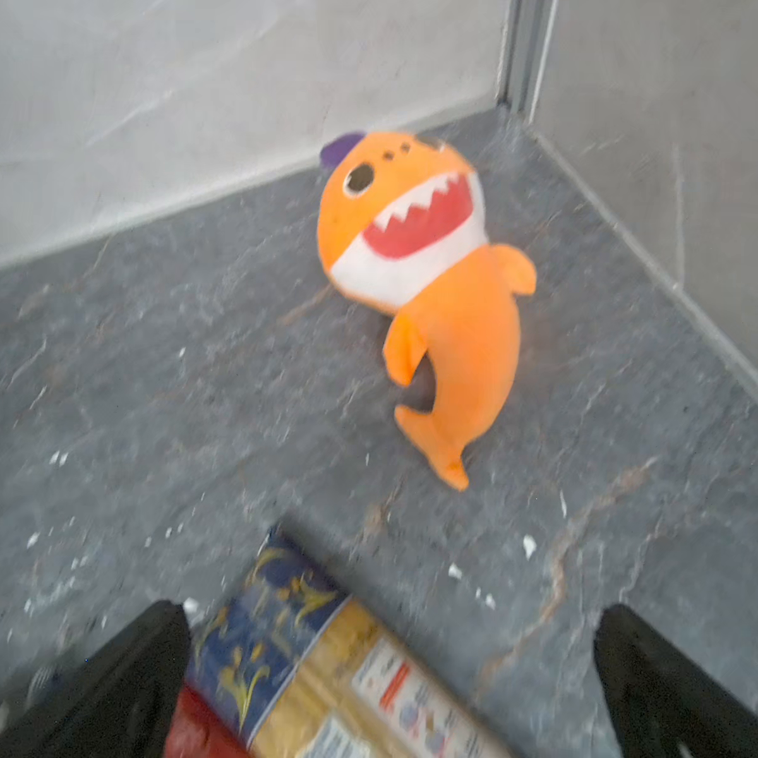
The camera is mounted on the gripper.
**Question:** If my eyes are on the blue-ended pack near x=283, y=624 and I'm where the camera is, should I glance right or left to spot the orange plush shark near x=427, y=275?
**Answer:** right

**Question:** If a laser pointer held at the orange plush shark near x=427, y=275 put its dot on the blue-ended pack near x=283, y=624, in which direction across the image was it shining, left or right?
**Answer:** left

